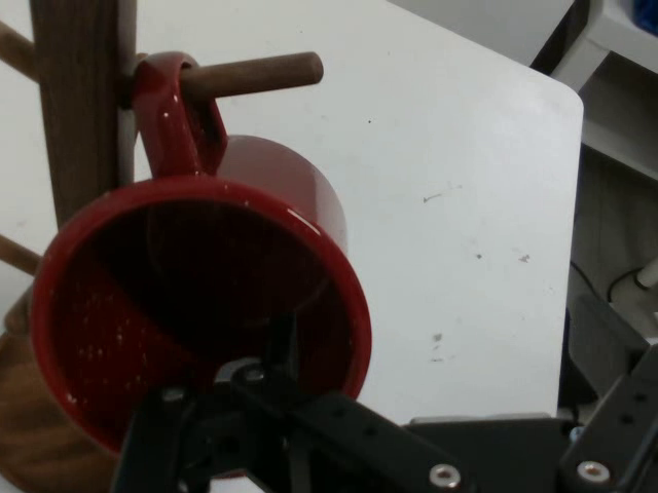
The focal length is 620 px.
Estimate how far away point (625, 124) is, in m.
1.290
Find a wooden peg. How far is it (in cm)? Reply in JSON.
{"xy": [253, 73], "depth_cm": 17.7}
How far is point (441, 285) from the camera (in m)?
0.522
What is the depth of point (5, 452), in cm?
34.9
